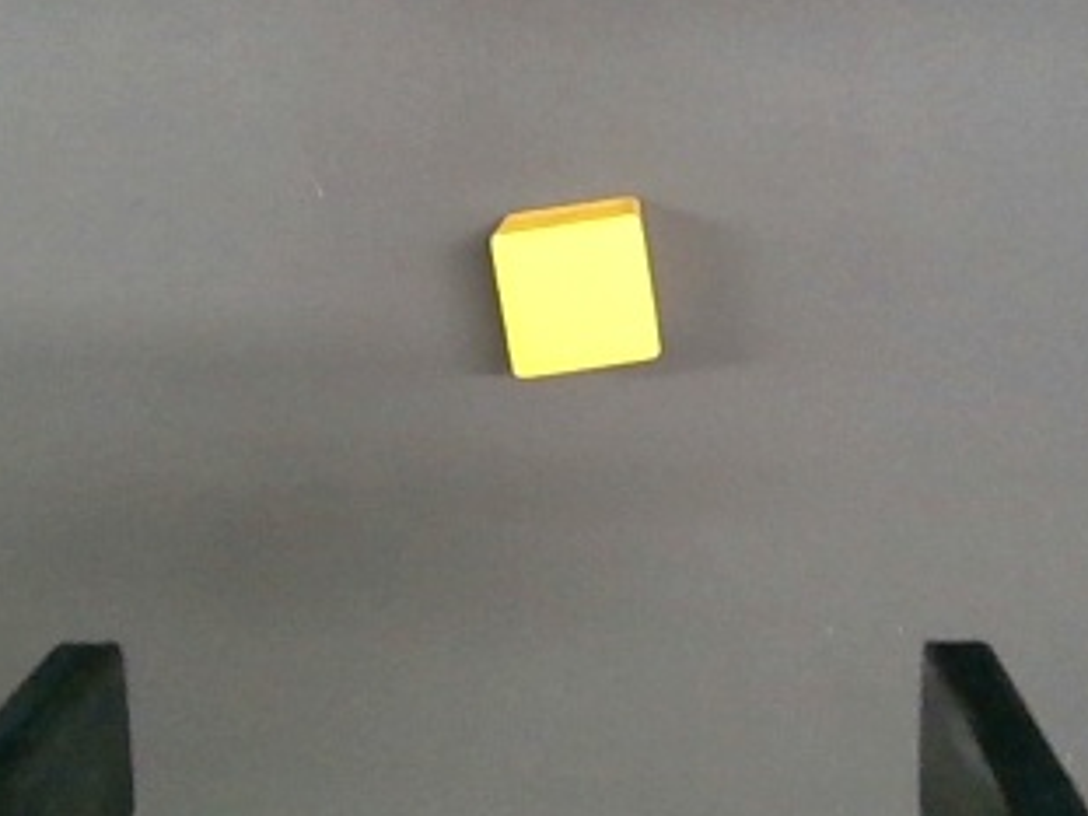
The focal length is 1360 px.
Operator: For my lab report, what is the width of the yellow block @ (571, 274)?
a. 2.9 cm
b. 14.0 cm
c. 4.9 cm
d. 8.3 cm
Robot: c
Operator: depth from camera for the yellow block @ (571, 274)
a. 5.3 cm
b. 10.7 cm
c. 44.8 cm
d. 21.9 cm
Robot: c
